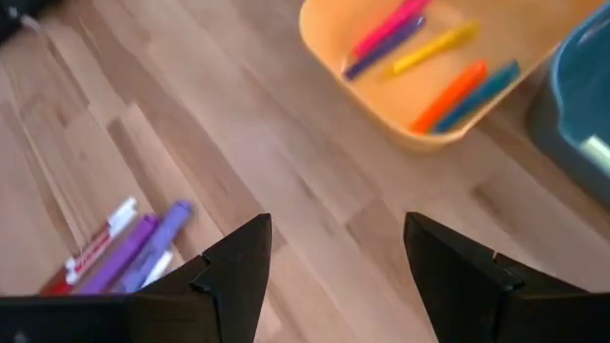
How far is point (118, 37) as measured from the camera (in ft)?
1.231

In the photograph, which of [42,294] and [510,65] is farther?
[42,294]

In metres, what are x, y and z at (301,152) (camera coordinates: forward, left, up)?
(0.285, 0.003, 0.017)

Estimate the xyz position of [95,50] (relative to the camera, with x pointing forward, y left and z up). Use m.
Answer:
(0.380, 0.251, 0.145)

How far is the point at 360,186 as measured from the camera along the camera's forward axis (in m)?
0.265

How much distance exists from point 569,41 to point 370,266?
0.191 m

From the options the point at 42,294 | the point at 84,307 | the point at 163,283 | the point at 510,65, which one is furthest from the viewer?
the point at 42,294

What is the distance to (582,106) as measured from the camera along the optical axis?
0.232 metres

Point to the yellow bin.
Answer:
[356,83]

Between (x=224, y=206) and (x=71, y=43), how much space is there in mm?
303

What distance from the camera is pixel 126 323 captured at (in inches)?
1.44

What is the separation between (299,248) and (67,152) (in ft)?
0.941

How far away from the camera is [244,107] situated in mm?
310

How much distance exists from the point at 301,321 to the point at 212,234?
0.109 m

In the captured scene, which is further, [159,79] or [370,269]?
[159,79]

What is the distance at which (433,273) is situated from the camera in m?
0.084

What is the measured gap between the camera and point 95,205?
32.8 centimetres

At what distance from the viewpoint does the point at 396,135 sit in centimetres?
23.1
